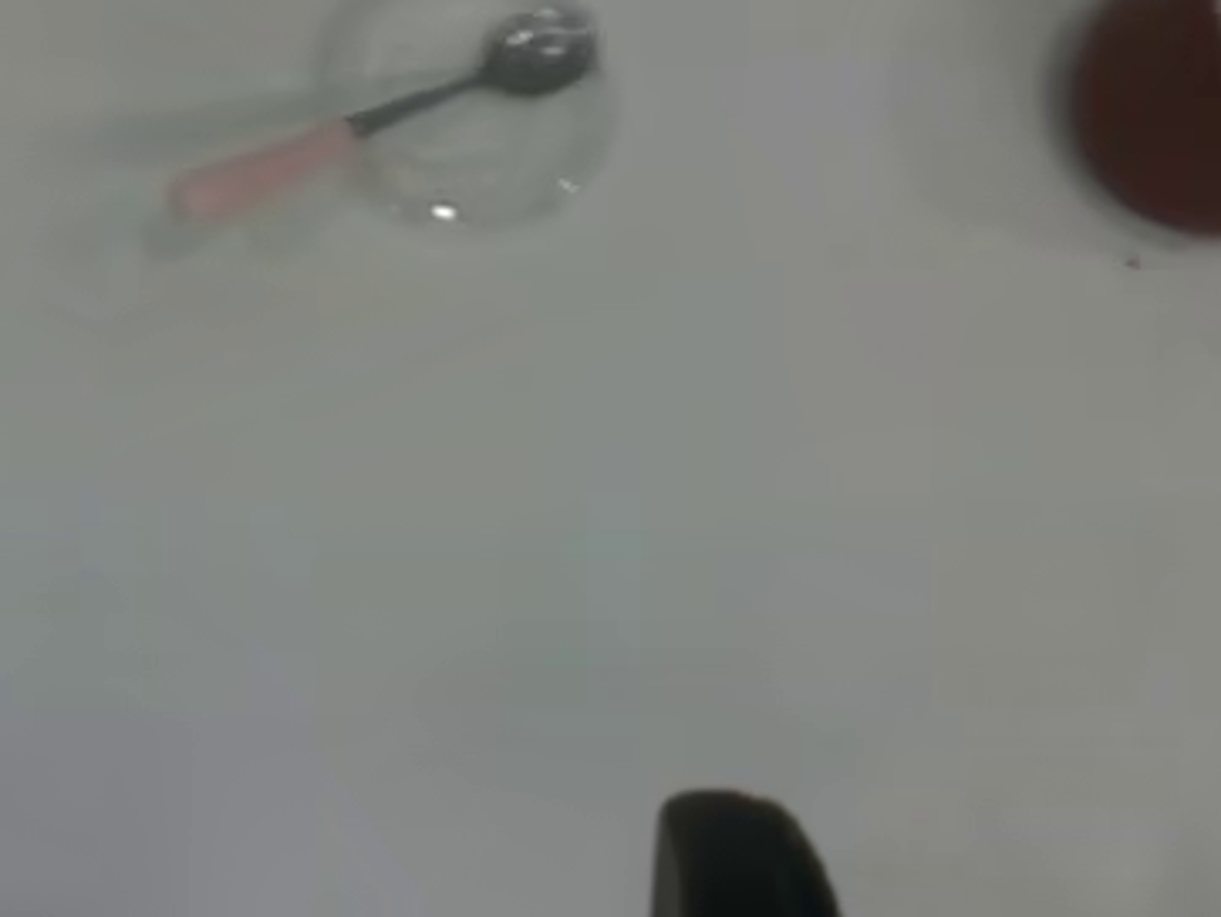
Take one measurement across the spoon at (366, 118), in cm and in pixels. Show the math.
Actual size ≈ 13.8 cm
Edge pixels: (170, 195), (595, 30)
Apparent size = √((595 - 170)² + (195 - 30)²) = 456 px
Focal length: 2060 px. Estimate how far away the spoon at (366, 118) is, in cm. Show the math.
Depth = focal length · actual size / apparent size = 2060 · 13.8 / 456 = 62.3 cm
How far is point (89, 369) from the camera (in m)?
0.589
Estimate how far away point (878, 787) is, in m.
0.593
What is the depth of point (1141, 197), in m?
0.623
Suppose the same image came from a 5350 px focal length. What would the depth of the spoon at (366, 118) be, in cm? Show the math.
Depth = focal length · actual size / apparent size = 5350 · 13.8 / 456 = 161.9 cm
